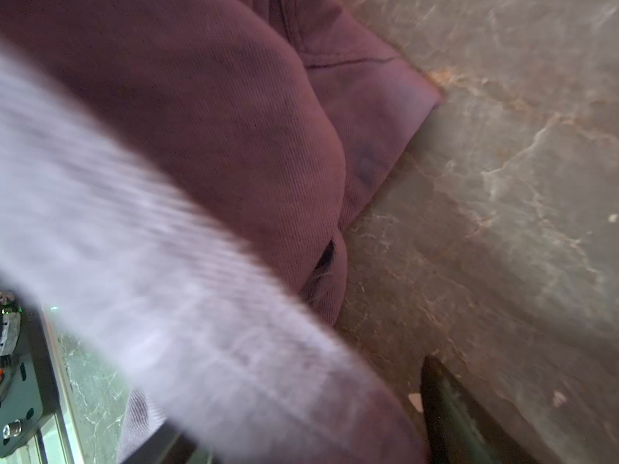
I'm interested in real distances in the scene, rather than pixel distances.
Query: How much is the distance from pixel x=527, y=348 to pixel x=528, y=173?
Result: The distance from pixel x=527, y=348 to pixel x=528, y=173 is 80mm.
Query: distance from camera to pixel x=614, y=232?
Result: From the look of it, pixel x=614, y=232 is 109mm from the camera.
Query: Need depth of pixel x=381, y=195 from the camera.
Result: From the lens, pixel x=381, y=195 is about 152mm away.
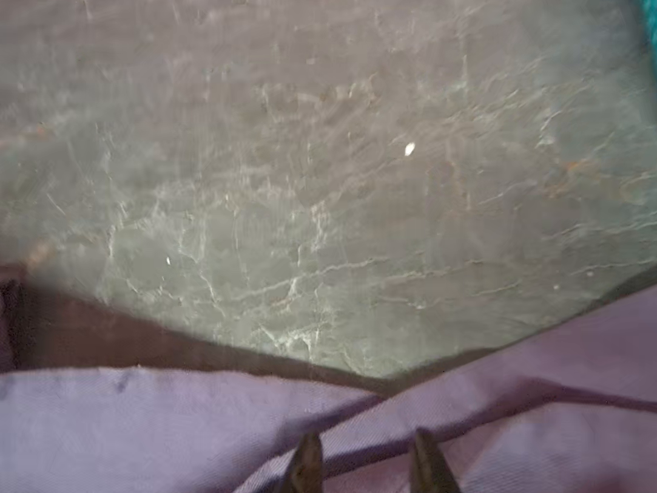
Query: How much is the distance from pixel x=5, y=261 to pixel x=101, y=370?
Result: The distance from pixel x=5, y=261 to pixel x=101, y=370 is 121mm.
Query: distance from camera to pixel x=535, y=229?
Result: From the look of it, pixel x=535, y=229 is 217mm from the camera.
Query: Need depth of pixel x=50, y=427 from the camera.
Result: From the lens, pixel x=50, y=427 is about 262mm away.
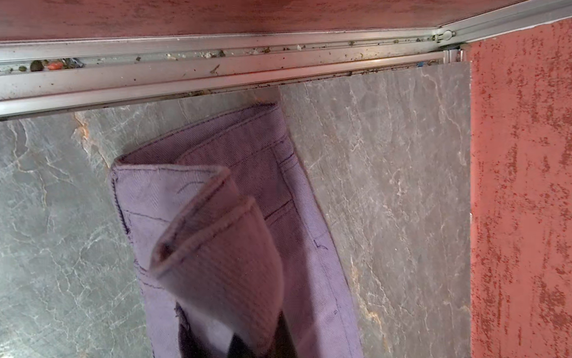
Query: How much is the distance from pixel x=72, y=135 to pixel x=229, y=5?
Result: The distance from pixel x=72, y=135 to pixel x=229, y=5 is 144mm.
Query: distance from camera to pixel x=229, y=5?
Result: From the look of it, pixel x=229, y=5 is 197mm from the camera.
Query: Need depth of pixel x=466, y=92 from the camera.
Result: From the lens, pixel x=466, y=92 is about 477mm away.
